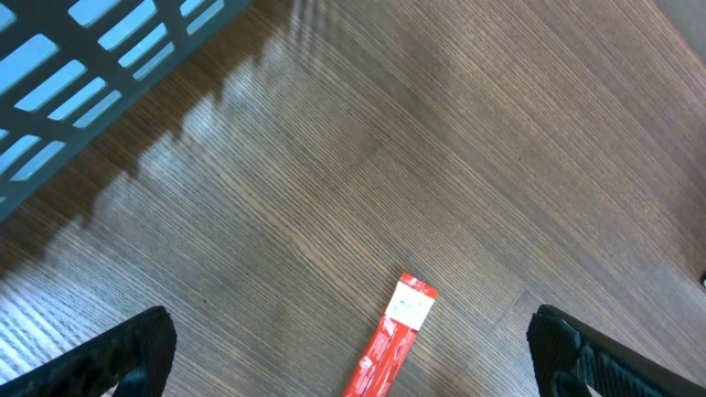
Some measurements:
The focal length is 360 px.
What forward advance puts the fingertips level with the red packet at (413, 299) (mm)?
130 mm.

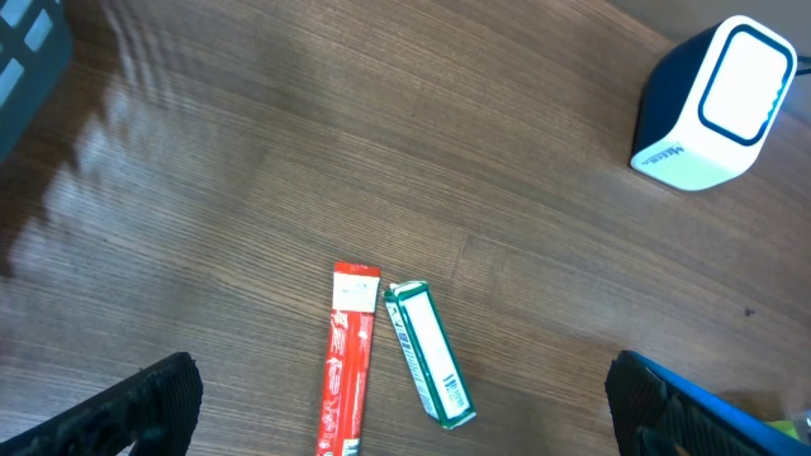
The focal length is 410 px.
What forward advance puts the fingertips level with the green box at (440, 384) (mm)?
125 mm.

